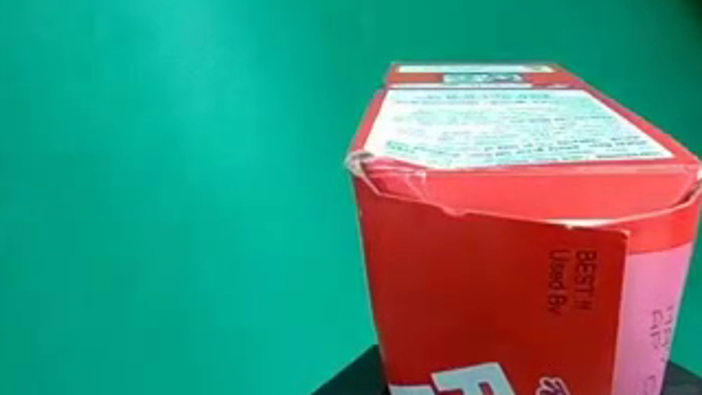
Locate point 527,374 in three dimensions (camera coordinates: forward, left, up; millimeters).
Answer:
(77, -20, -20)

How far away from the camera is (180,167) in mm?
368

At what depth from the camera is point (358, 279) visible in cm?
33.0

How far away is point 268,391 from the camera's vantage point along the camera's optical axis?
314 mm

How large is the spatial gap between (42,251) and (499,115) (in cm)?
30.7

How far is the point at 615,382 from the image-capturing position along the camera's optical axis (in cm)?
7.6

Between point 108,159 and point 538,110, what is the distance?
0.307m

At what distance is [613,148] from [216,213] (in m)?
0.287

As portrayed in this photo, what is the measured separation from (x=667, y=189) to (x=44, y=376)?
31.9cm

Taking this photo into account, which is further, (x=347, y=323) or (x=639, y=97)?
(x=639, y=97)

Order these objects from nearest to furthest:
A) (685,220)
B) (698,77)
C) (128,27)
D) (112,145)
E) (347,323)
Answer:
(685,220) < (347,323) < (698,77) < (112,145) < (128,27)

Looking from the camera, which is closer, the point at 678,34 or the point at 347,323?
the point at 347,323

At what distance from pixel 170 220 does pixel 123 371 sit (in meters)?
0.073

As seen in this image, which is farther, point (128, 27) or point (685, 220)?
point (128, 27)

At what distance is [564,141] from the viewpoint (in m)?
0.088

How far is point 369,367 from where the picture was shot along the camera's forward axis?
0.309 feet

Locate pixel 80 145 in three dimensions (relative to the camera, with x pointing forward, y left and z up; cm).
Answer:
(38.2, 13.2, 2.4)

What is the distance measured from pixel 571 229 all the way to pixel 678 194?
1.3 centimetres

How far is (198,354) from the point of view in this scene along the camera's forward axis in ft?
1.071

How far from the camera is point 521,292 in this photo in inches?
2.95

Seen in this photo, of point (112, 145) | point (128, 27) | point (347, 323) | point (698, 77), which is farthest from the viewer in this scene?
point (128, 27)

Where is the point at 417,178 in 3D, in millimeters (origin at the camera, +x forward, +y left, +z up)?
(78, -7, 2)

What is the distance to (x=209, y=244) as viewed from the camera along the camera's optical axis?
34.8 cm
